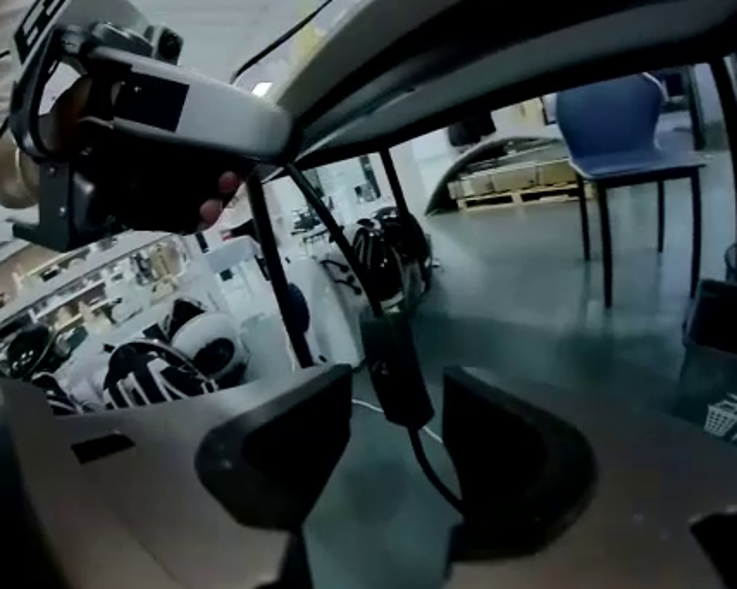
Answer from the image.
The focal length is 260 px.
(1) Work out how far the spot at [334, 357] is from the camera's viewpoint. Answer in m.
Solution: Roughly 0.899m.
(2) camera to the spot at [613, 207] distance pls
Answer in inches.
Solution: Roughly 45.1in.
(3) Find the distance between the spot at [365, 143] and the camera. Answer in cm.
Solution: Roughly 74.7cm.
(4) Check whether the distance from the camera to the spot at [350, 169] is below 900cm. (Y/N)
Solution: Y.
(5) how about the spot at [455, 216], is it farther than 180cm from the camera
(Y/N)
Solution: Y.
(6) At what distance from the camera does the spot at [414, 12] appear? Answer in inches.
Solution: Roughly 5.4in.
